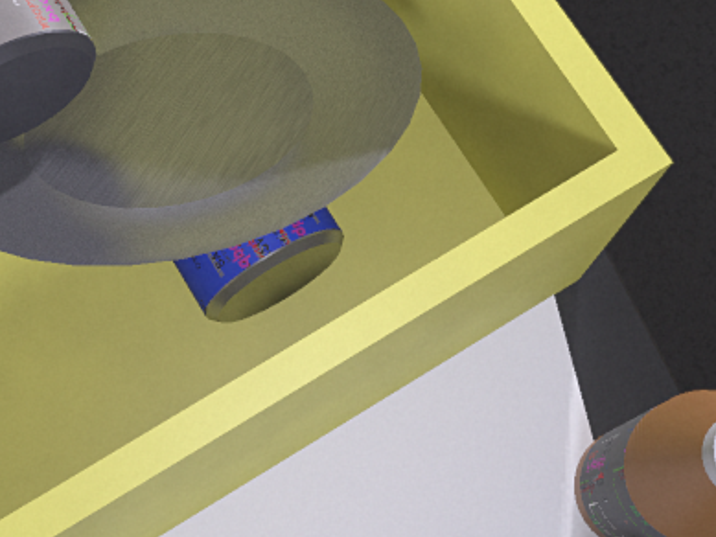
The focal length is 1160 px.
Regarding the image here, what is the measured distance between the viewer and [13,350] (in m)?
0.564

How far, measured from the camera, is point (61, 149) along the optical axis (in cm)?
47.7

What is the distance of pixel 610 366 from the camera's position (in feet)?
1.868

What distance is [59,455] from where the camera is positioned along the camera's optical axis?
1.811ft

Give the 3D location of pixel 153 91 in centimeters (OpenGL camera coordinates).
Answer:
(-8.8, 7.7, -50.2)

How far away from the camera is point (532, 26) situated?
0.429 m

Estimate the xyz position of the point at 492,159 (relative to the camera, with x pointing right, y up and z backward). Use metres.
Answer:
(0.064, 0.052, -0.554)

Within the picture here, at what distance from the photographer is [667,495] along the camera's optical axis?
0.426m

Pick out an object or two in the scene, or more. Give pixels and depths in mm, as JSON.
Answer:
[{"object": "bottle", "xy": [689, 473], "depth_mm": 414}, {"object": "plate", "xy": [188, 116], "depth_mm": 487}]

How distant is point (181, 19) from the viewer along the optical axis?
537mm

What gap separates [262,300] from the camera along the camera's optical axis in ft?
1.790

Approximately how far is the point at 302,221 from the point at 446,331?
8.4 cm
